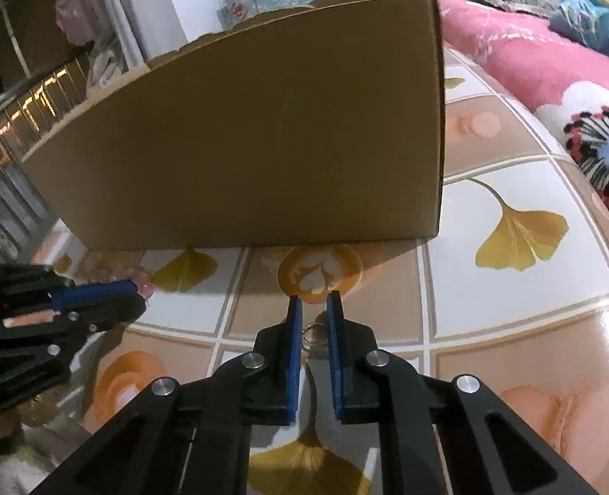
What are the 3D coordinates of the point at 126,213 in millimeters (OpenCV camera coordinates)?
(-117, -21, 167)

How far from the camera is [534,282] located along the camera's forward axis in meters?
0.096

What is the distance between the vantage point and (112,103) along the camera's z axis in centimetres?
9.8

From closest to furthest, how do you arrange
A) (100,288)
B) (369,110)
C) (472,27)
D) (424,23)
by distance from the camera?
(424,23) < (369,110) < (100,288) < (472,27)

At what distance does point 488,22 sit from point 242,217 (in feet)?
1.807

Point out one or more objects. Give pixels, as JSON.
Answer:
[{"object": "small metal ring", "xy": [312, 332]}]

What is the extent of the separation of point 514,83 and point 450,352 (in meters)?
0.311

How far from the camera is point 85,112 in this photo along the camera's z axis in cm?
10.1

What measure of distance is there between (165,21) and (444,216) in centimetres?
199.9

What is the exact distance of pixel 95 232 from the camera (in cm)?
19.8

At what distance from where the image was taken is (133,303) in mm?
156

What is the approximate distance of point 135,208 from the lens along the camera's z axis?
16.1 cm

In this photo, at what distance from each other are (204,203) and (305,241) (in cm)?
5.8

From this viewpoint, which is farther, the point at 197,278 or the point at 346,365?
the point at 197,278

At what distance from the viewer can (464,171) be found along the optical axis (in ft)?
0.508

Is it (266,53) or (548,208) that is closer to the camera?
(266,53)

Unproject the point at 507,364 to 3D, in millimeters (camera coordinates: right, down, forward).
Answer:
(76, 46, 86)

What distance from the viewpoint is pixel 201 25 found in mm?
1479
